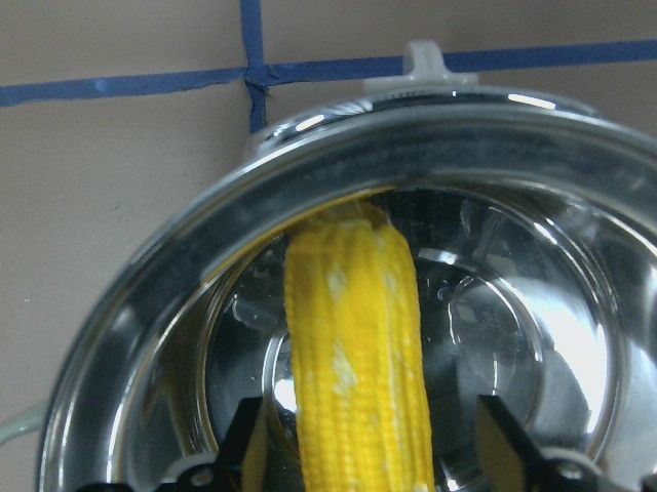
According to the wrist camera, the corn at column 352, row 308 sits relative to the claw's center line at 0.04 m up.
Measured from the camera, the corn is 0.16 m away.
